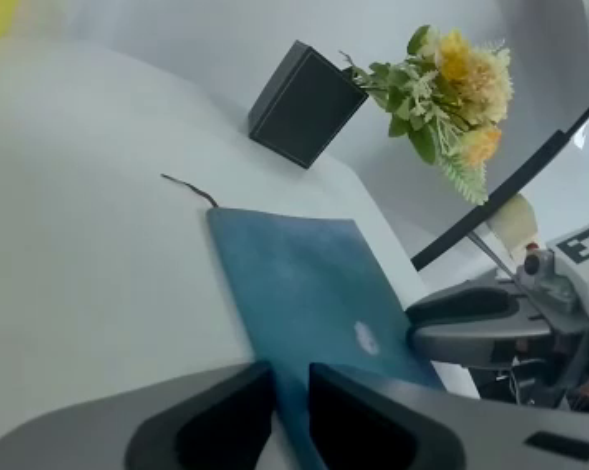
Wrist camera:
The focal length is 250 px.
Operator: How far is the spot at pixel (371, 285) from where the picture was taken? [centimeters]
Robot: 19
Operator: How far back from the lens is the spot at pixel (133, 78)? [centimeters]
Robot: 22
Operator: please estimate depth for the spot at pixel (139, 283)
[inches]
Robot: 4
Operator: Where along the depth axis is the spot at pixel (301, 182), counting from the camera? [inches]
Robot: 11
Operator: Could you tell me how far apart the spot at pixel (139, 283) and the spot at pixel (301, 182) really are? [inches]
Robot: 9
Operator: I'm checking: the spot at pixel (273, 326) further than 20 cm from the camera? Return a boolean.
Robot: false
